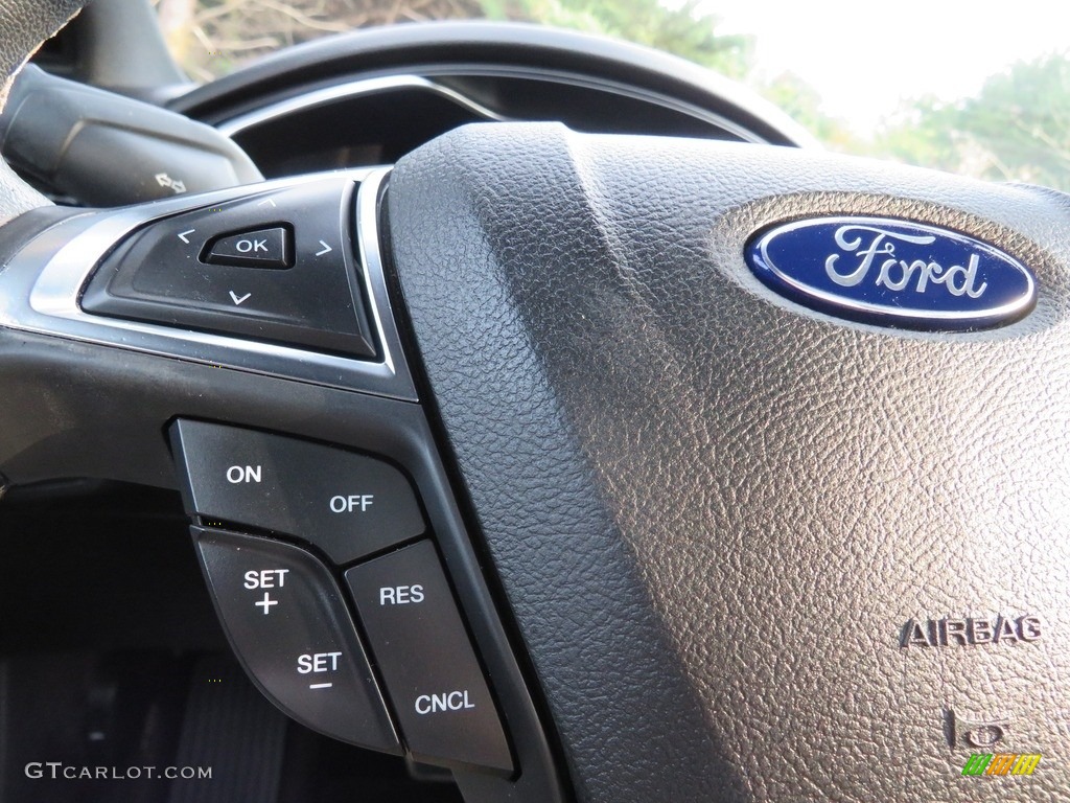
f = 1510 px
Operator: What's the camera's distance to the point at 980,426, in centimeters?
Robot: roughly 27.8 cm
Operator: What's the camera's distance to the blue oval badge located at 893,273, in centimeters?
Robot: roughly 28.8 cm
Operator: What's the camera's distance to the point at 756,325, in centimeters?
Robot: roughly 28.0 cm
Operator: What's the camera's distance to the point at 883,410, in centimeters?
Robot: roughly 27.6 cm
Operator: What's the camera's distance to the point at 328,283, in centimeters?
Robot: roughly 28.6 cm
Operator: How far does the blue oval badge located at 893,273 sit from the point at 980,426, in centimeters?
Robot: roughly 3.3 cm
